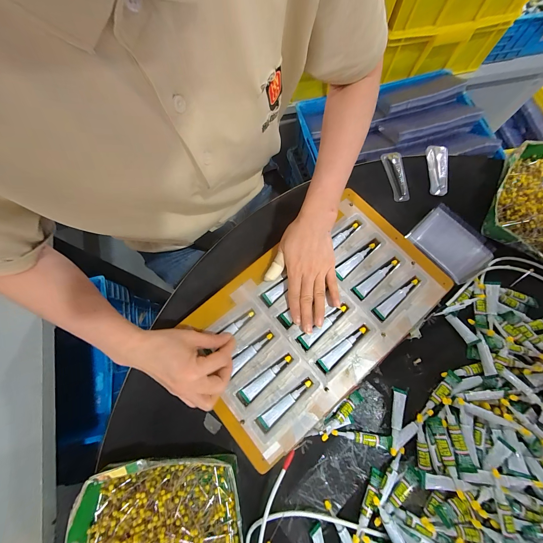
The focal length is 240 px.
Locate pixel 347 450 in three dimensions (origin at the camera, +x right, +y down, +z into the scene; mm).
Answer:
(110, 259, 351)

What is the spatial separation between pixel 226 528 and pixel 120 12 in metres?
0.512

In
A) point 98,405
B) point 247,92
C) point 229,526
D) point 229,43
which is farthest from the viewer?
point 98,405

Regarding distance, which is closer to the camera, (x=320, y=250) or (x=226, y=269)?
(x=320, y=250)

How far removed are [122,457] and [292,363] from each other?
11.00 inches

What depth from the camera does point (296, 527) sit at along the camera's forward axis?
33.0 cm

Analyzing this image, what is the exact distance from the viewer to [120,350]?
0.927ft

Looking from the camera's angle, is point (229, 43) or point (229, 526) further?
point (229, 526)

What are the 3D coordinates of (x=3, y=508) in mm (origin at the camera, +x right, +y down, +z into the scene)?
(-365, 322, 330)

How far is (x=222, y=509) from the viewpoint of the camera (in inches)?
12.95

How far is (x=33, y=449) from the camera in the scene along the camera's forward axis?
349 millimetres

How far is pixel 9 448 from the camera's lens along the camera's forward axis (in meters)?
0.352

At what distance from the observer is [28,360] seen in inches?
15.22

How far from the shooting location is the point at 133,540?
0.298m

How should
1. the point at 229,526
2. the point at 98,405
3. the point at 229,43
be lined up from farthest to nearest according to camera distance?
the point at 98,405 > the point at 229,526 > the point at 229,43

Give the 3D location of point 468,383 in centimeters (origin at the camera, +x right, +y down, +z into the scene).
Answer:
(29.9, 16.9, 36.8)

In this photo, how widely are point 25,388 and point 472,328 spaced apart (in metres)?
0.703

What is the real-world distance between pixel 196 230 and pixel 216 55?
23.8 centimetres

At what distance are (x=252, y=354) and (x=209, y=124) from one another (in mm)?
286

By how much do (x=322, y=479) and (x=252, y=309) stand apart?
25.9 centimetres

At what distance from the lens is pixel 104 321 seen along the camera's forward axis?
0.934 feet

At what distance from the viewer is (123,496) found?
1.056 feet
